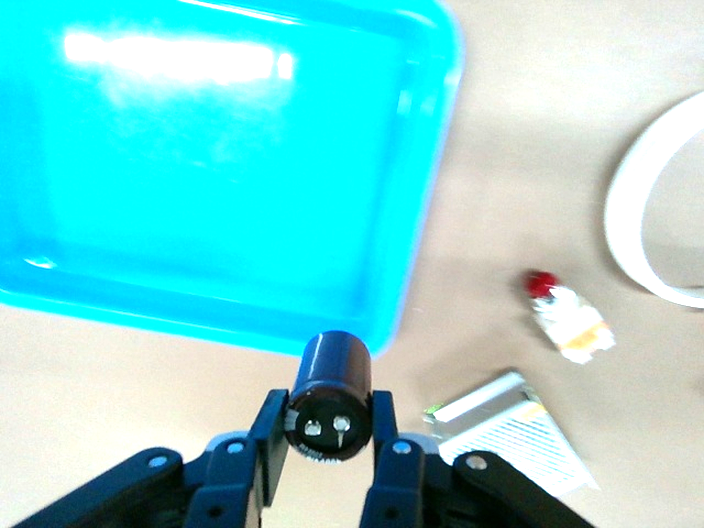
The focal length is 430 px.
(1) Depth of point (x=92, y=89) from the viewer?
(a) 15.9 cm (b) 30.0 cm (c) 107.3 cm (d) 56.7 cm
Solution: b
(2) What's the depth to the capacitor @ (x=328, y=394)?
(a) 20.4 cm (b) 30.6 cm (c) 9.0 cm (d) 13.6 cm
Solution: d
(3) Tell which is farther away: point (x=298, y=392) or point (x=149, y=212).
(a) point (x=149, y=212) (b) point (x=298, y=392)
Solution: a
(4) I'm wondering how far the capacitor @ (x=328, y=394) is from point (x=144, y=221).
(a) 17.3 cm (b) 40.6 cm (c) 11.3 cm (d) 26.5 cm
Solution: d
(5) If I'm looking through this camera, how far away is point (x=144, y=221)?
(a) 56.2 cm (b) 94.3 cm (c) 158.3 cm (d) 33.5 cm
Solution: d
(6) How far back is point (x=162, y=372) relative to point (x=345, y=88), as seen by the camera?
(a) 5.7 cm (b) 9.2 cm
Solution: b
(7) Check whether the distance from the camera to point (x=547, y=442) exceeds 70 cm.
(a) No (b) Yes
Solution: a
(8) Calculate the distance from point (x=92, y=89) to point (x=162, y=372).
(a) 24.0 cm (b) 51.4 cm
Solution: a
